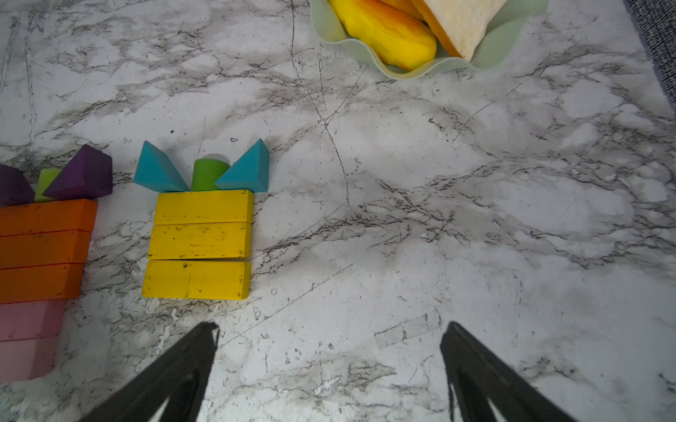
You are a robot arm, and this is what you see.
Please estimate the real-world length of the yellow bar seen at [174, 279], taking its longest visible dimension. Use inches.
It comes to about 3.7 inches.

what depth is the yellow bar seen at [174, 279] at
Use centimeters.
Somewhere near 21.0 centimeters.

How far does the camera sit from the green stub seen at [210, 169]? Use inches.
The depth is 9.2 inches.

